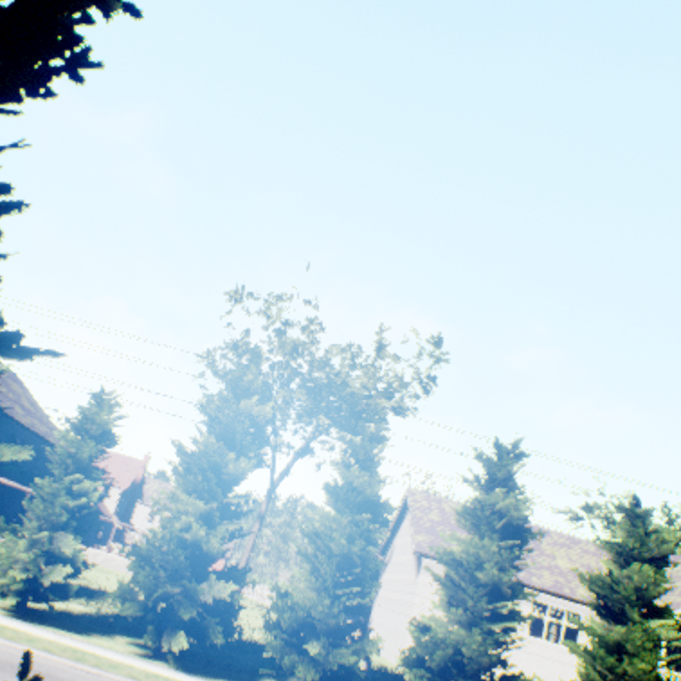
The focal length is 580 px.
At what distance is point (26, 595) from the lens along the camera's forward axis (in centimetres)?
1859

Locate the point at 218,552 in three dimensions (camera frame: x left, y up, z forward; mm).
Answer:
(4494, -7849, 20051)

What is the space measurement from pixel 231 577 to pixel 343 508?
498 cm

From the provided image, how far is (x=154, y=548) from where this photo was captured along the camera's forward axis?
19.9 meters

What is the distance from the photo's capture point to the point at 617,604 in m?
22.2

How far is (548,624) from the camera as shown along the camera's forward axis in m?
36.5

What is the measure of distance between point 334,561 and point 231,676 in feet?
19.5

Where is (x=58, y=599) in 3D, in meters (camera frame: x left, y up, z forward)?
(10.14, -9.35, 18.83)

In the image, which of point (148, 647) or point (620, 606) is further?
point (620, 606)

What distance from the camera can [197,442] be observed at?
21813 millimetres

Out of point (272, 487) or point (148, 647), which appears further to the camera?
point (272, 487)

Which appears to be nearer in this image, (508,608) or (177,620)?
(177,620)

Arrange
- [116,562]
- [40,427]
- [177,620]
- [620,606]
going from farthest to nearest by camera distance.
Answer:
[40,427] → [116,562] → [620,606] → [177,620]

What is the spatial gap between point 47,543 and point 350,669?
11.5 metres

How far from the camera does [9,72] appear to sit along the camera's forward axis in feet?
10.8

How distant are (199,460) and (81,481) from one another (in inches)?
189

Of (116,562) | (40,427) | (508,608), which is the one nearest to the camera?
(508,608)

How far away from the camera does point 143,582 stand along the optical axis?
18448 mm

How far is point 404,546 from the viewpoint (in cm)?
3612

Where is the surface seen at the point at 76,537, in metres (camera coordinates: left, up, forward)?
(9.79, -7.36, 19.70)

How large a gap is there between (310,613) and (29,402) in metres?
30.8

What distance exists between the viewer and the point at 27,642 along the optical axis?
15.3m

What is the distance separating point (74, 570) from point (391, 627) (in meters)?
20.3
